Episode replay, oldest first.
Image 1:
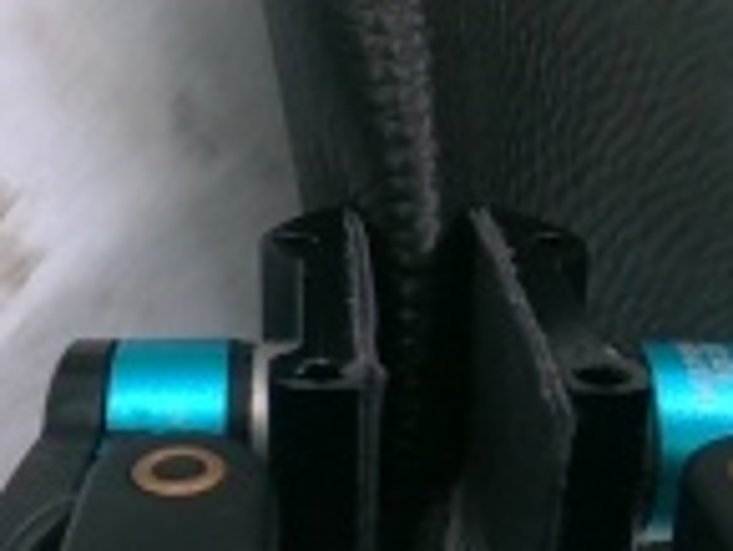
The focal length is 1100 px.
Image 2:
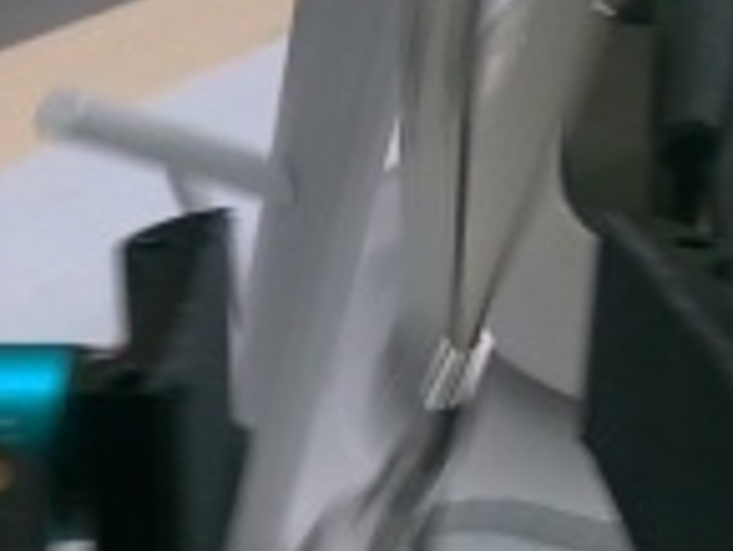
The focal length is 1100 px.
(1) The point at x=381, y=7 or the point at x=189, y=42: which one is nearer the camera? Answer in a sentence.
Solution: In the comparison between the point at x=381, y=7 and the point at x=189, y=42, the closer to the camera is the point at x=381, y=7.
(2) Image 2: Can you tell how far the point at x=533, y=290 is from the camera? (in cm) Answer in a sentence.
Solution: Measured from the camera, the point at x=533, y=290 is 28.9 cm away.
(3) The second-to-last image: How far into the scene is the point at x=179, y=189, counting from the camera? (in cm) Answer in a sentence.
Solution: The z-distance from the camera to the point at x=179, y=189 is 12.2 cm.
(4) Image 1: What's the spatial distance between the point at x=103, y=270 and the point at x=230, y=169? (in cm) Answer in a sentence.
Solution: A string stretched from the point at x=103, y=270 to the point at x=230, y=169 would measure 1.9 cm.
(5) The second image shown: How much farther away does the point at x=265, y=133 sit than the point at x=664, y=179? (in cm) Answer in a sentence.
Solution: From the camera, the point at x=265, y=133 is more distant than the point at x=664, y=179 by 16.5 cm.
